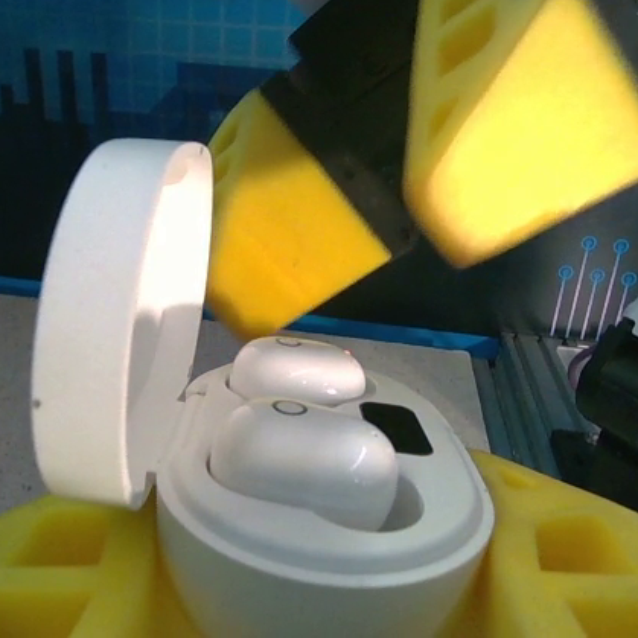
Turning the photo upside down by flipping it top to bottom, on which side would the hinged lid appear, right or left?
Left.

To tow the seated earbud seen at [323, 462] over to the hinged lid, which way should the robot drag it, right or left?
Left.

